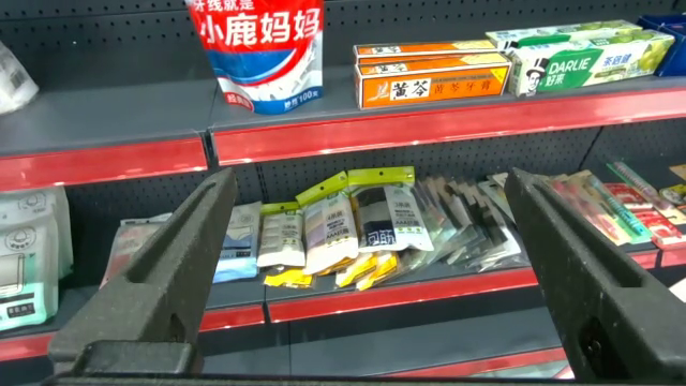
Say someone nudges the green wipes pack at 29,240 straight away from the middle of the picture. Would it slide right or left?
left

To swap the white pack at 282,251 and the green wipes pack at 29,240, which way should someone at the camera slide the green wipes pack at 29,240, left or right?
right

